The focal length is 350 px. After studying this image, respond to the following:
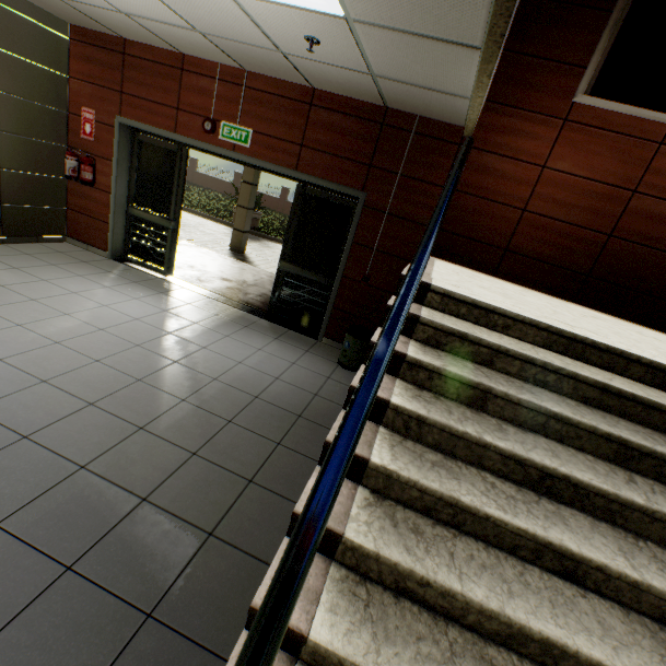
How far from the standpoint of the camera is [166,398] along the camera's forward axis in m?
3.26

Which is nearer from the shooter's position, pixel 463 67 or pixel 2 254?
pixel 463 67

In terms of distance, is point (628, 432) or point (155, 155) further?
point (155, 155)

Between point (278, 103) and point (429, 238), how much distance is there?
434cm

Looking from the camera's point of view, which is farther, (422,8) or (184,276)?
(184,276)

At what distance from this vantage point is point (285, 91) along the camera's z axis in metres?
4.65

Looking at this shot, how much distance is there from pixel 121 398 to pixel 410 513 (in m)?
2.66

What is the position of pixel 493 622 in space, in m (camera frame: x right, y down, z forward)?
(0.63, 1.14, 1.38)

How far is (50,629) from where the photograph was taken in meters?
1.61

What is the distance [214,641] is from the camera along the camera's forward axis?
173 centimetres

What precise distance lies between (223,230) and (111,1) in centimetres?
1188

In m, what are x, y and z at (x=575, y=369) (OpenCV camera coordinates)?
(1.50, 0.22, 2.15)

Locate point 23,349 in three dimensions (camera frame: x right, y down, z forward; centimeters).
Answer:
(-291, 15, 333)

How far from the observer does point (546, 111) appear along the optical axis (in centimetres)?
392

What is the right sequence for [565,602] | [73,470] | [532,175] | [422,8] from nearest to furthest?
[565,602]
[422,8]
[73,470]
[532,175]

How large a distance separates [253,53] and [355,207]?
2121 mm

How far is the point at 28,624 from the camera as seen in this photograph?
1.60 m

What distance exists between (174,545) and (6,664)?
29.6 inches

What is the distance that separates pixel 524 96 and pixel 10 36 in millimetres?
6620

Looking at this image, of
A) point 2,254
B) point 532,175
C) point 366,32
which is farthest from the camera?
point 2,254

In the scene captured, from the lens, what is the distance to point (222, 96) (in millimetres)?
4902

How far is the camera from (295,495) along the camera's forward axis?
8.73 ft

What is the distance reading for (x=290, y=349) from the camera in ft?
16.2
